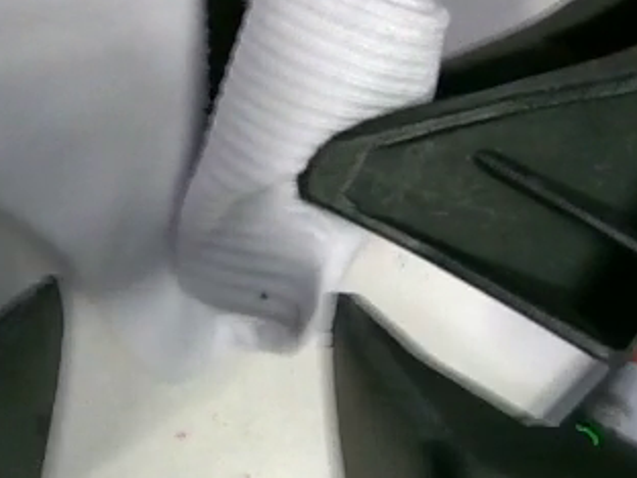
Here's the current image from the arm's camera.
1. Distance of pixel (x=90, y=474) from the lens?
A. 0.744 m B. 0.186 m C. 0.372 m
B.
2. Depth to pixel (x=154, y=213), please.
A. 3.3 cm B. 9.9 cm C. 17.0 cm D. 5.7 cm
C.
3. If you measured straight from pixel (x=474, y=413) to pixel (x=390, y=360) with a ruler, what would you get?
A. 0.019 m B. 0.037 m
A.
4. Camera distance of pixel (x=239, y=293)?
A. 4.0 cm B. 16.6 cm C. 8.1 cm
B.
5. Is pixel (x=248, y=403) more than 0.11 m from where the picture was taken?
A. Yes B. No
A.
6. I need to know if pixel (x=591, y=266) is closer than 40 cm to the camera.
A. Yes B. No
A.
